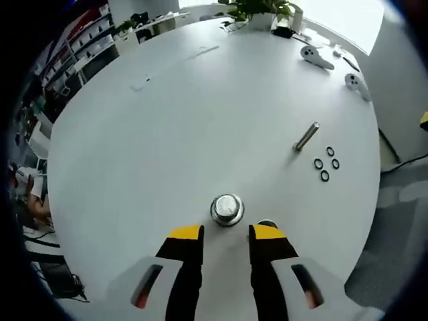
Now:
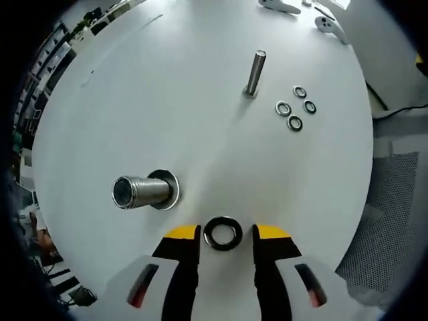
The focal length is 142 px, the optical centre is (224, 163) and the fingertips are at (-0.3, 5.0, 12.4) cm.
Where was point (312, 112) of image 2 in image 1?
[336, 168]
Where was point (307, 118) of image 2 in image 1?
[333, 172]
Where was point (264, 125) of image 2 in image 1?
[303, 174]
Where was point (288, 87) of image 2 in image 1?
[323, 147]
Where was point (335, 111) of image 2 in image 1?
[353, 167]
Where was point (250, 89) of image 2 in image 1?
[298, 146]
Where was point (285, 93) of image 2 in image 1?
[320, 150]
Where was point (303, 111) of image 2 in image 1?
[331, 166]
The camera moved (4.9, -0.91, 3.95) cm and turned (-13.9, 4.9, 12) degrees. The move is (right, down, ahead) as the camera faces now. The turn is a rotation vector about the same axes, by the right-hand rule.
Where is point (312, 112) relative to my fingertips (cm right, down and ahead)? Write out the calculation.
In image 1: (336, 168)
Lens distortion: too large to triangulate
Depth ≈ 13.9 cm
Right of the camera ≈ 10.6 cm
Down from the camera ≈ -6.1 cm
Offset = (right, down, depth) − fingertips = (10.6, -6.1, 13.9) − (-0.3, 5.0, 12.4) = (10.9, -11.1, 1.5) cm
Is that point where the fingertips would close? no
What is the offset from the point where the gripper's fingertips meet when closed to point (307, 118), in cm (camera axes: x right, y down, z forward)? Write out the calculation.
In image 1: (333, 172)
Lens distortion: too large to triangulate
Depth ≈ 13.8 cm
Right of the camera ≈ 9.7 cm
Down from the camera ≈ -5.2 cm
Offset = (right, down, depth) − fingertips = (9.7, -5.2, 13.8) − (-0.3, 5.0, 12.4) = (10.0, -10.2, 1.4) cm
Is that point where the fingertips would close? no
